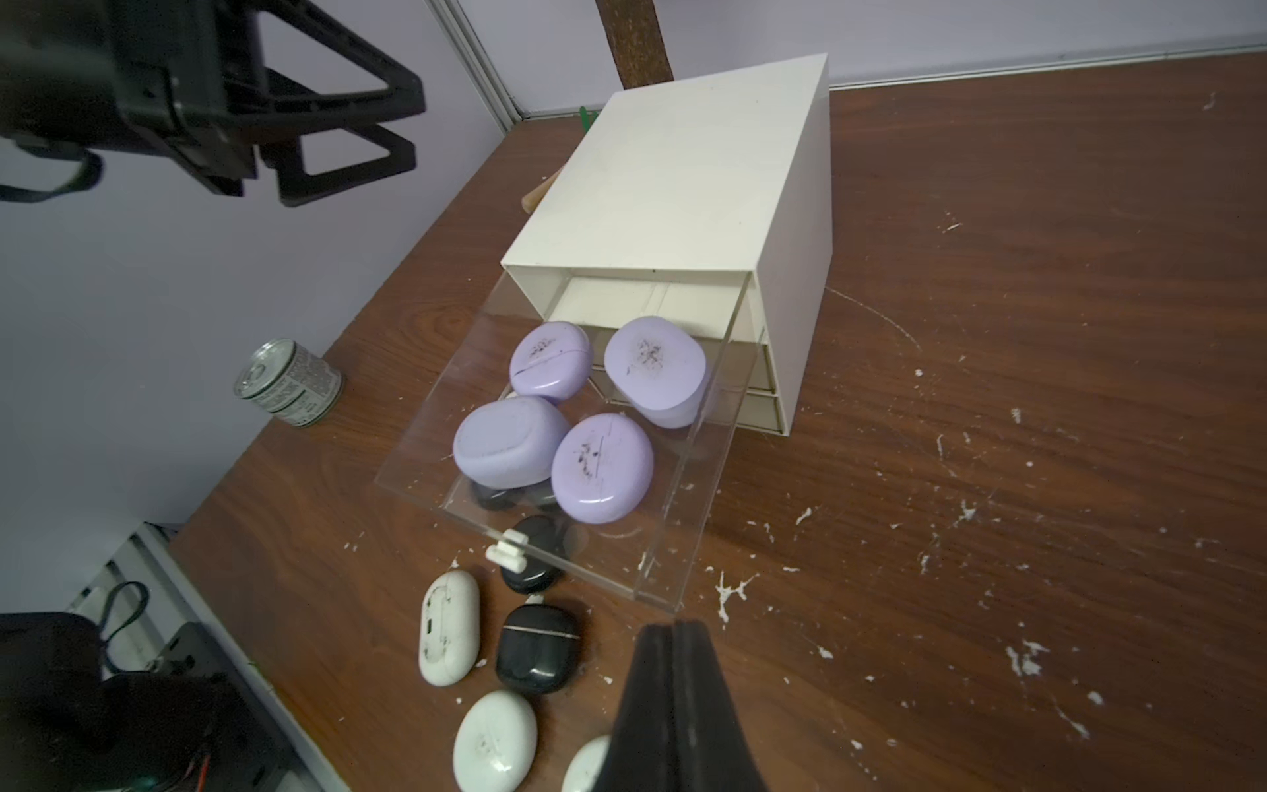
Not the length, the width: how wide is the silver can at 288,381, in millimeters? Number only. 101
